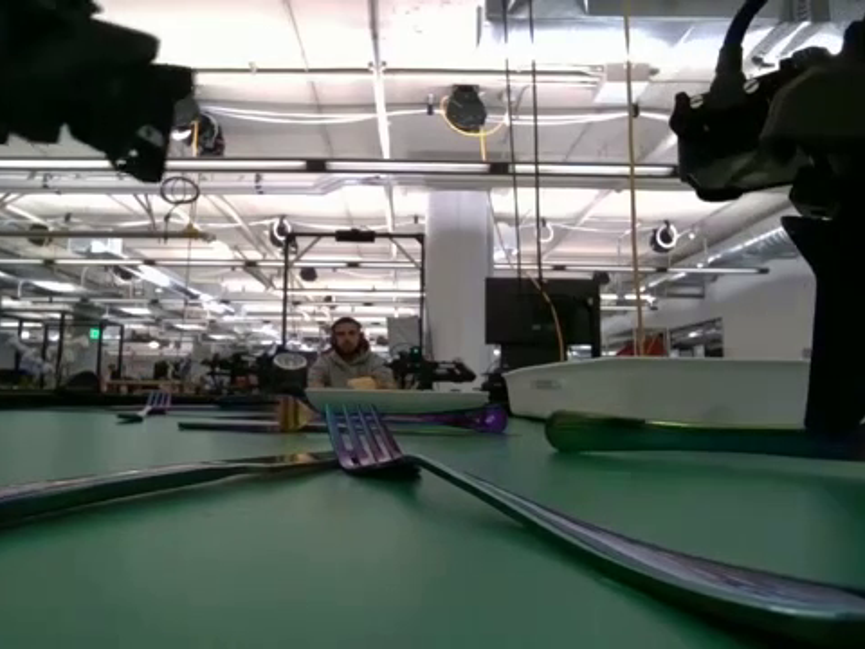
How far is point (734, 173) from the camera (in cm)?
24.7
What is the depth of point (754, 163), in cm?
17.4
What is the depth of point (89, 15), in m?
0.35
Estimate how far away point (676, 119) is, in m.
0.24
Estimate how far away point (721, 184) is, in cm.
25.8
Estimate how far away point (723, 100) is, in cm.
21.5
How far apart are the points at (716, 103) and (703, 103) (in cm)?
0.5
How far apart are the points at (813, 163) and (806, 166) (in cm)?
0.4
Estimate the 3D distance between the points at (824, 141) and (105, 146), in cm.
33.3
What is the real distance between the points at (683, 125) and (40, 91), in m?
0.29
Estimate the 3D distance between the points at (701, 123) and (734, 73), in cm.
1.9
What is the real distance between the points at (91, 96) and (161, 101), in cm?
5.8
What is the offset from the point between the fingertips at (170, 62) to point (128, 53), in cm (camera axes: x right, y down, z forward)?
-1.3, 0.3, -1.5
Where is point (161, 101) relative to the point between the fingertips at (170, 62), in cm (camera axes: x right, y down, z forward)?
-1.2, 1.2, 2.0
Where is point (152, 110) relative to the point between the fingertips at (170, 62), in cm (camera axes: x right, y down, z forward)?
-1.9, 1.5, 2.4
